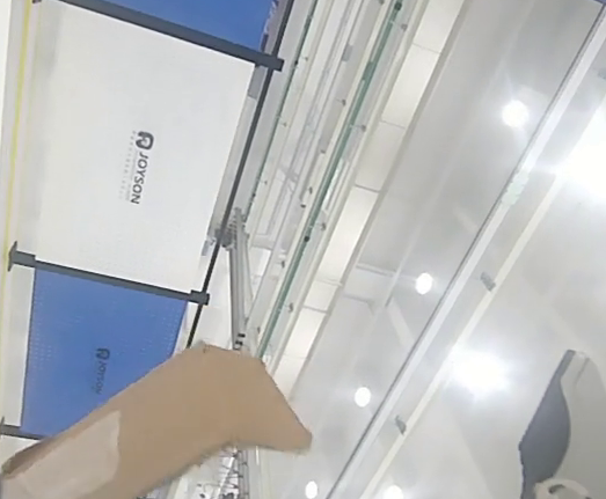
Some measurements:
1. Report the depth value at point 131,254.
I'd say 324cm.
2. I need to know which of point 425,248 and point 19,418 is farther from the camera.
It would be point 425,248.
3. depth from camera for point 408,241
It's roughly 655cm from the lens.
